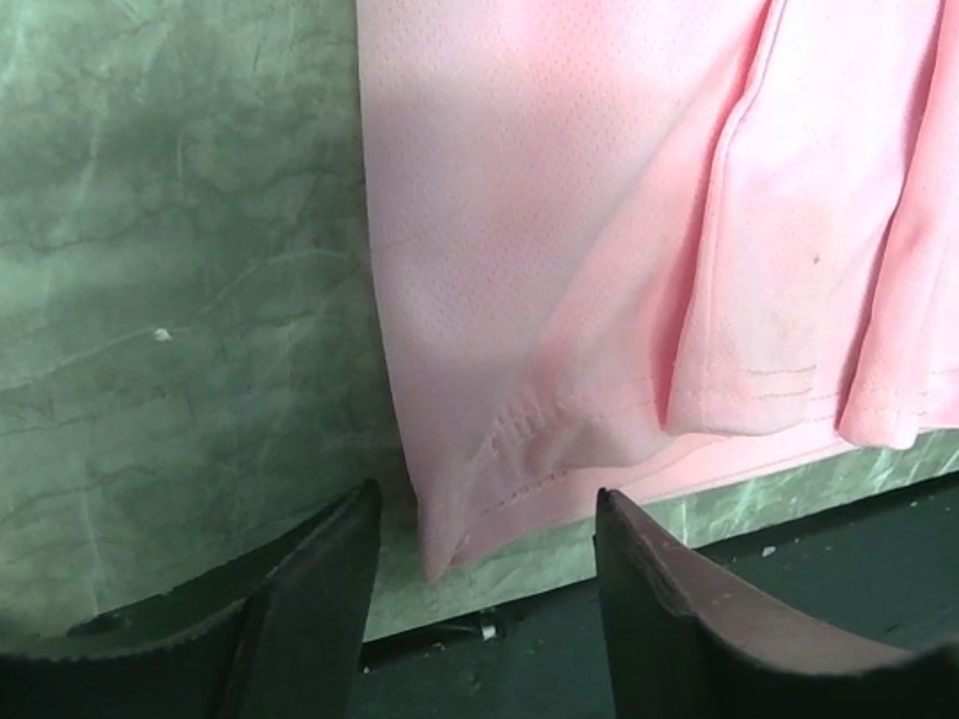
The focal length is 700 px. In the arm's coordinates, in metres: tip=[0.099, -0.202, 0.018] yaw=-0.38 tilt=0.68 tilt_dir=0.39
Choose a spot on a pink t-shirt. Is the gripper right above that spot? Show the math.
Pink t-shirt: pixel (704, 237)
Spot straight below the gripper: (471, 488)
Error right in the picture ≈ 0.057 m
Error up in the picture ≈ 0.051 m
Picture right, in the arm's axes = (cos(yaw), sin(yaw)) = (cos(-0.38), sin(-0.38)) = (0.929, -0.371)
Picture up, in the arm's axes = (-sin(yaw), cos(yaw)) = (0.371, 0.929)
Move = error right × picture right + error up × picture up = 0.057 × (0.929, -0.371) + 0.051 × (0.371, 0.929) = (0.072, 0.026) m
Target = tip + move = (0.099, -0.202) + (0.072, 0.026) = (0.171, -0.176) m
Distance to move = √(0.072² + 0.026²) = 0.077 m
Lined up (within 0.02 m)? 0.077 ≥ 0.02, so no
